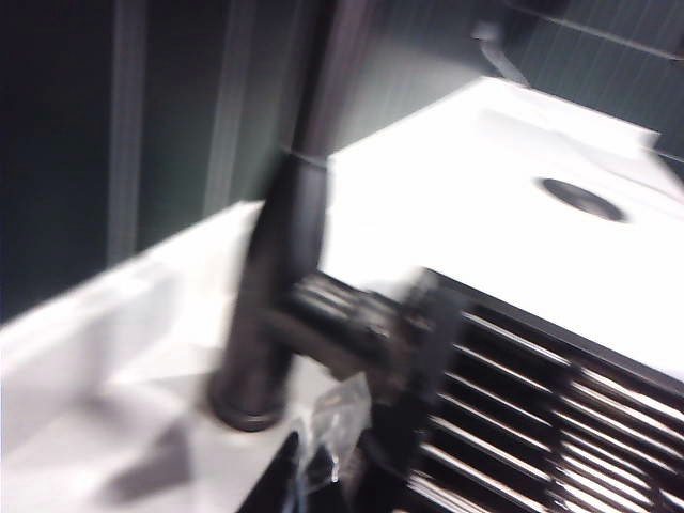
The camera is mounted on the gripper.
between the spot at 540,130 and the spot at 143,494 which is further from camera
spot at 540,130
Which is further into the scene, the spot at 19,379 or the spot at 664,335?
spot at 664,335
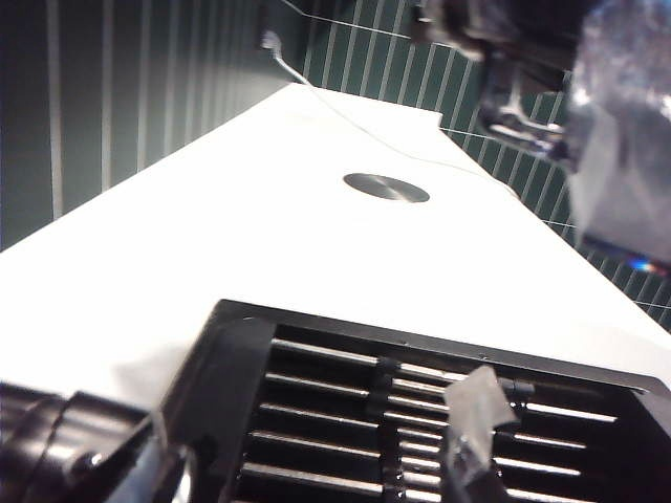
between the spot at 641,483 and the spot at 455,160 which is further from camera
spot at 455,160
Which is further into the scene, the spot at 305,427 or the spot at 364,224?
spot at 364,224
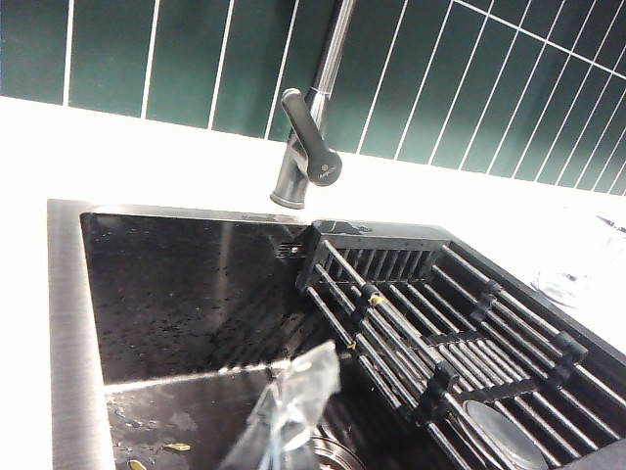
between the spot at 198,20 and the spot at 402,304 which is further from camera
spot at 402,304
